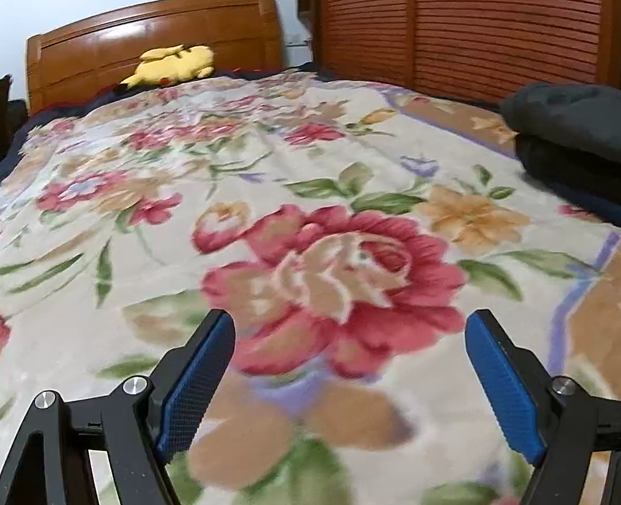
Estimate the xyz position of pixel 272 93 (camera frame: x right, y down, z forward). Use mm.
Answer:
(-150, -568, 1172)

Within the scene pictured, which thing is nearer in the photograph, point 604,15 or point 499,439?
point 499,439

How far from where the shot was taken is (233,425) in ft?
0.692

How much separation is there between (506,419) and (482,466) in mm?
131

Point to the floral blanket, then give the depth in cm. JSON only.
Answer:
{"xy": [267, 207], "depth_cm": 46.0}

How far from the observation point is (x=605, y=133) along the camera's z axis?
297 mm

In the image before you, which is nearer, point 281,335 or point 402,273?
point 281,335

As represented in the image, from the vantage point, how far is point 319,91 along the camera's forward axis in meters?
1.017

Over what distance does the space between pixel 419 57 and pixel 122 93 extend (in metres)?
1.228

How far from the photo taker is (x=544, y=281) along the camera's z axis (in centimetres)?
28.3

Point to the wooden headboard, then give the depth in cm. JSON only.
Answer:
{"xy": [153, 37], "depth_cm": 138.5}

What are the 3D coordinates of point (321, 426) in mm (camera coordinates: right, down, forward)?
(5, 112, 207)

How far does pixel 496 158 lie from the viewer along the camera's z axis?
53.3 cm

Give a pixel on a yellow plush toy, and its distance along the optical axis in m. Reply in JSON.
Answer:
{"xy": [174, 66], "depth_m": 1.357}

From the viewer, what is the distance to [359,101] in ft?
2.721

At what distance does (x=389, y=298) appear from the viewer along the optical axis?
310 mm

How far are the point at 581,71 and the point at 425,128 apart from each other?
0.416m

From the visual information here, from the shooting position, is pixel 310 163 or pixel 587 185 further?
pixel 310 163

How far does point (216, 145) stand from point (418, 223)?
482mm

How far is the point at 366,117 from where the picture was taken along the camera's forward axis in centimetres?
75.0
